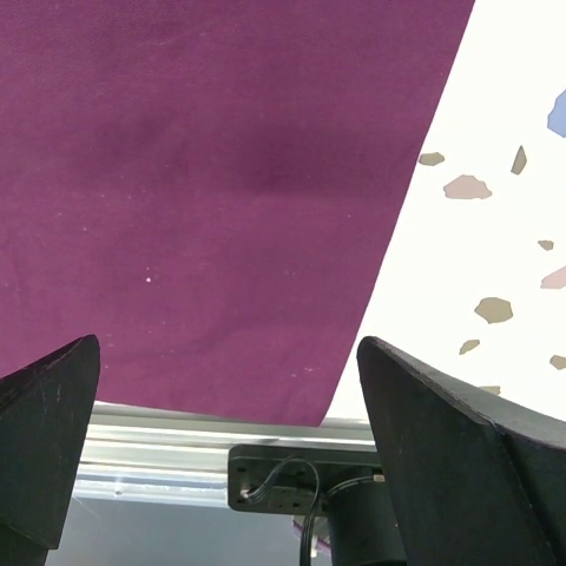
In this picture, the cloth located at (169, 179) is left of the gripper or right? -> left
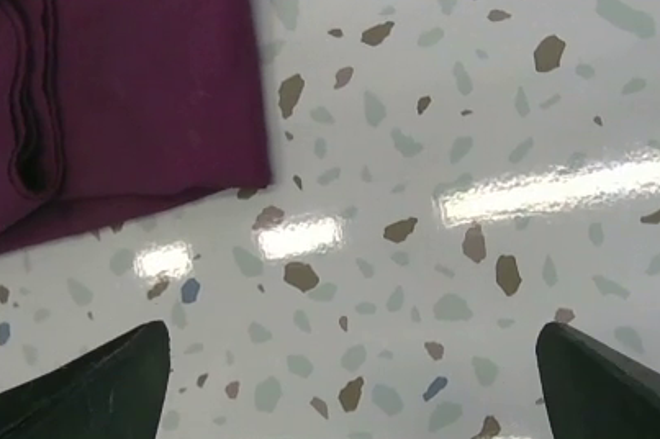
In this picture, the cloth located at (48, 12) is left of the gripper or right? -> left
